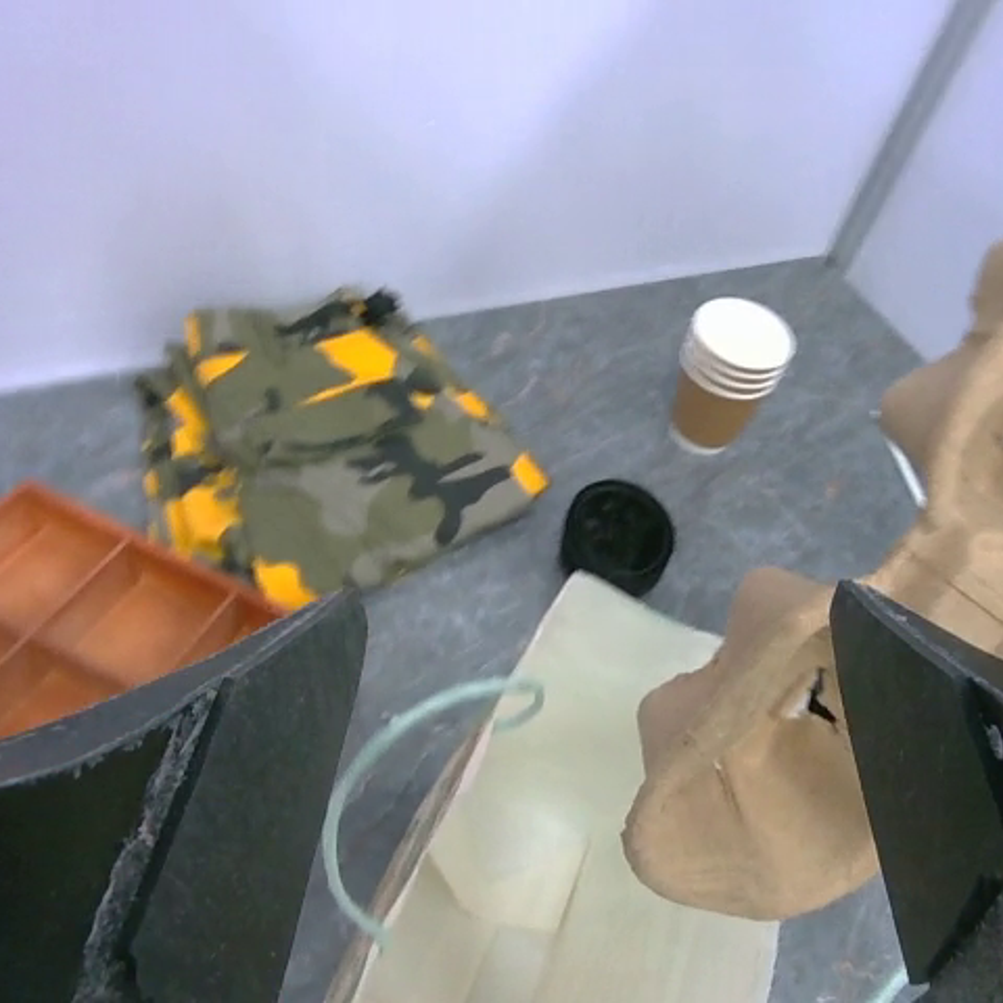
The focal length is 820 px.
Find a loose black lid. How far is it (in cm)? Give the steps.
Pixel: (617, 533)
Opposite edges: (565, 517), (672, 552)
Size in pixels = √((672 − 565)² + (552 − 517)²) = 113 px
Real size ≈ 9.0 cm
Depth = focal length × real size ÷ size in pixels = 820 × 9.0 ÷ 113 = 65.3 cm
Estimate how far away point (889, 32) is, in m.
0.863
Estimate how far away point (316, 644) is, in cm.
12.3
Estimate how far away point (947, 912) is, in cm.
9.9
